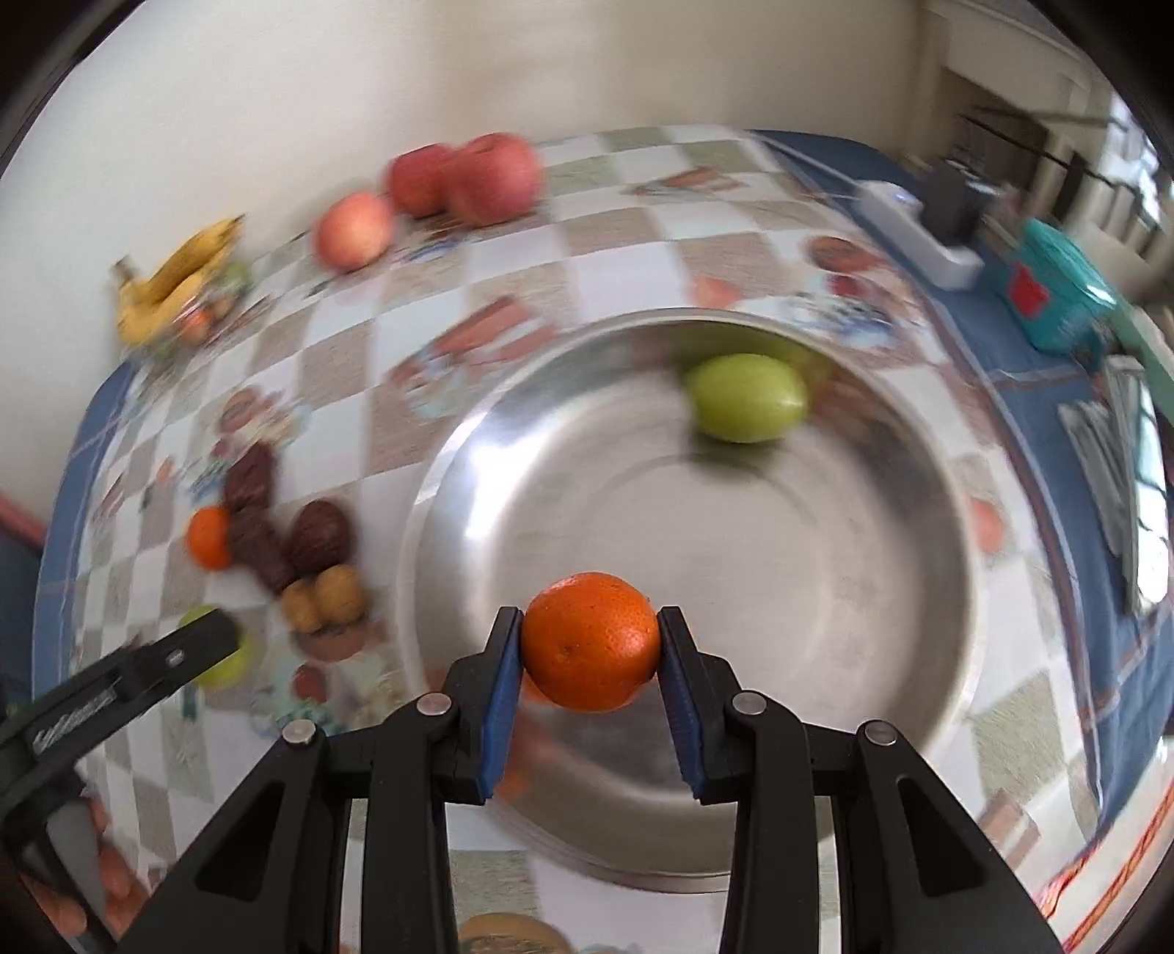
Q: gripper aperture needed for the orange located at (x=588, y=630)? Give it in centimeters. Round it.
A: approx. 3 centimeters
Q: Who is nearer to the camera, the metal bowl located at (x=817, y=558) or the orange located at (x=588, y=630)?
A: the orange
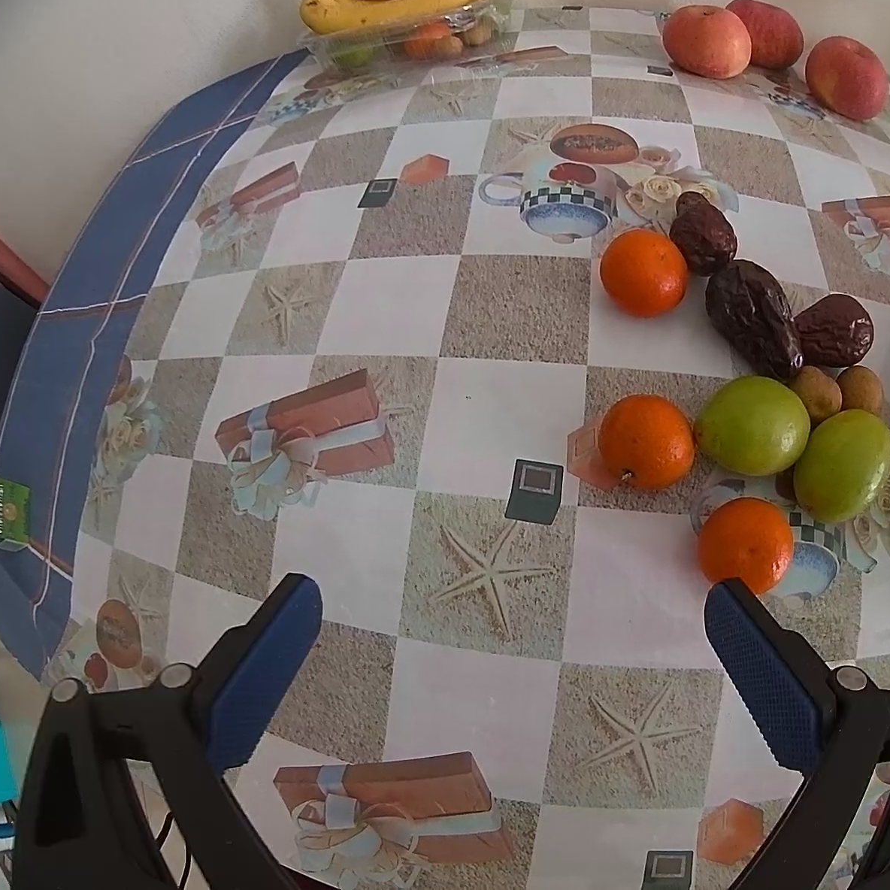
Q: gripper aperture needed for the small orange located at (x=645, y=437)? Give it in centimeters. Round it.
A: approx. 3 centimeters
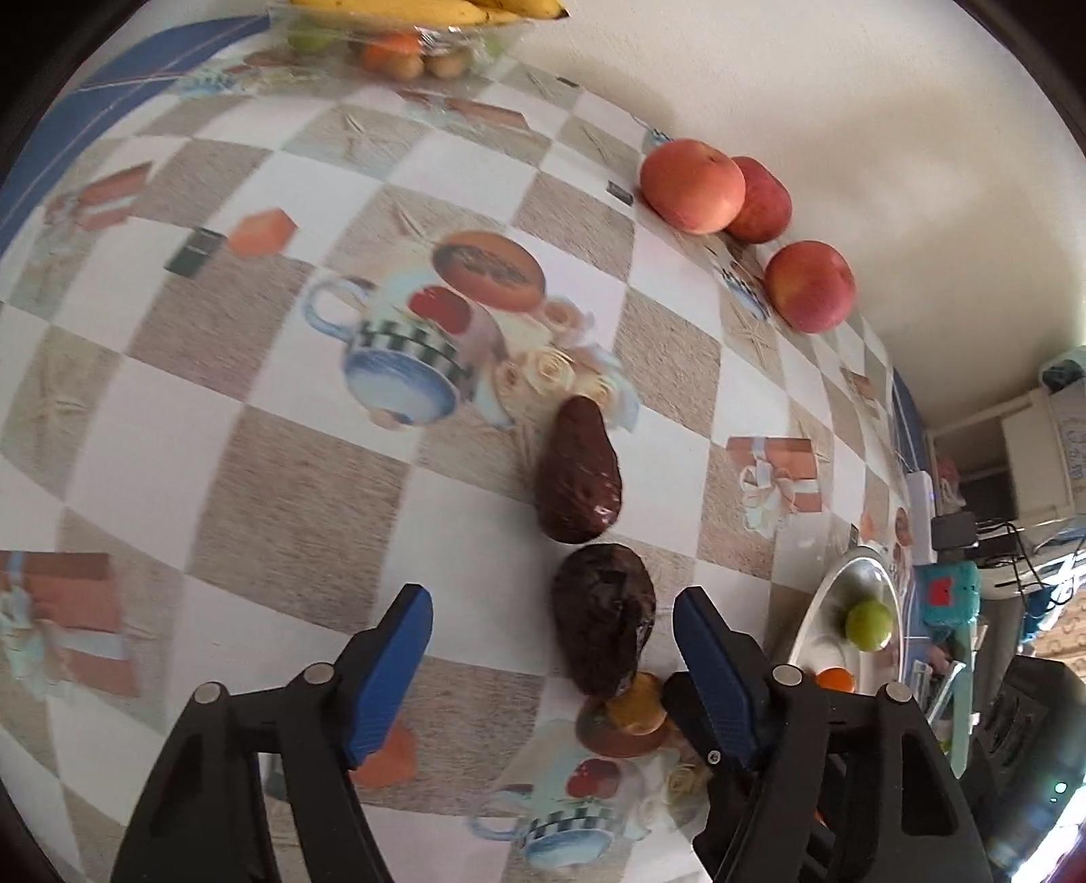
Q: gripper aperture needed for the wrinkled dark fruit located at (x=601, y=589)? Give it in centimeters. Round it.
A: approx. 3 centimeters
